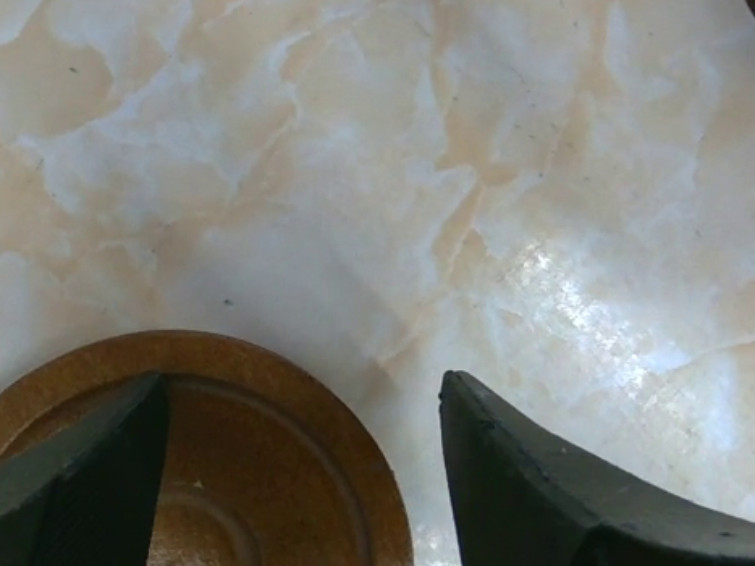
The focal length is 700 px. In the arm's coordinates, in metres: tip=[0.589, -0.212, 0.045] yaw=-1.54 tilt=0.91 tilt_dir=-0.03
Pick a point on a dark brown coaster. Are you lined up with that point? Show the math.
Dark brown coaster: pixel (254, 540)
Where the gripper would land if it went straight down: (301, 386)
Error right in the image ≈ -0.010 m
Error up in the image ≈ -0.035 m
Image right, in the arm's axes = (cos(yaw), sin(yaw)) = (cos(-1.54), sin(-1.54)) = (0.031, -1.000)
Image up, in the arm's axes = (-sin(yaw), cos(yaw)) = (1.000, 0.031)
Move = error right · image right + error up · image up = -0.010 · (0.031, -1.000) + (-0.035) · (1.000, 0.031) = (-0.035, 0.009) m
Target = tip + move = (0.589, -0.212) + (-0.035, 0.009) = (0.554, -0.203) m
Length of the move = √((-0.035)² + 0.009²) = 0.036 m
Lined up (within 0.02 m)? 0.036 ≥ 0.02, so no
